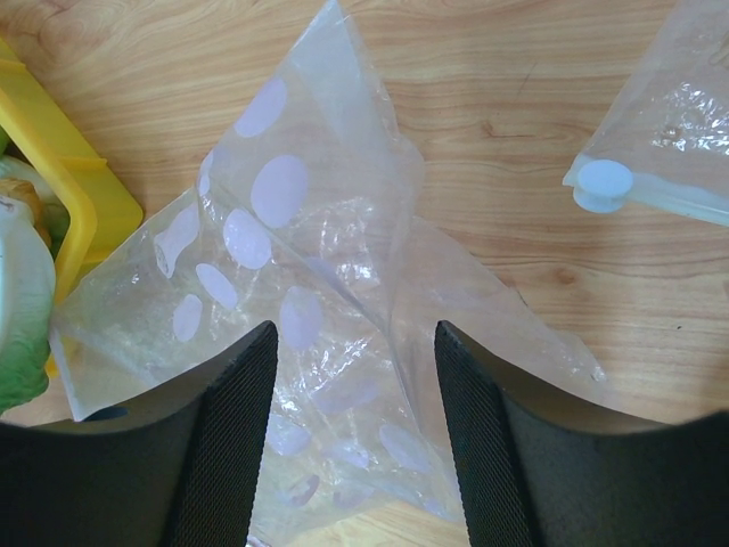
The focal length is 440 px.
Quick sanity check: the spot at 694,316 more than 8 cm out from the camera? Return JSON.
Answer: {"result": true}
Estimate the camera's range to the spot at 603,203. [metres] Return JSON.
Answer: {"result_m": 0.137}
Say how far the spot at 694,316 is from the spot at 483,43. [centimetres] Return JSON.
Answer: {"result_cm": 16.1}
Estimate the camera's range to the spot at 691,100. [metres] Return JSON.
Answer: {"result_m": 0.129}
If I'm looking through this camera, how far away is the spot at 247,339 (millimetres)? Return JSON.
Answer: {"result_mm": 124}
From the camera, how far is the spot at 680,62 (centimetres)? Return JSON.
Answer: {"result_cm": 12.9}
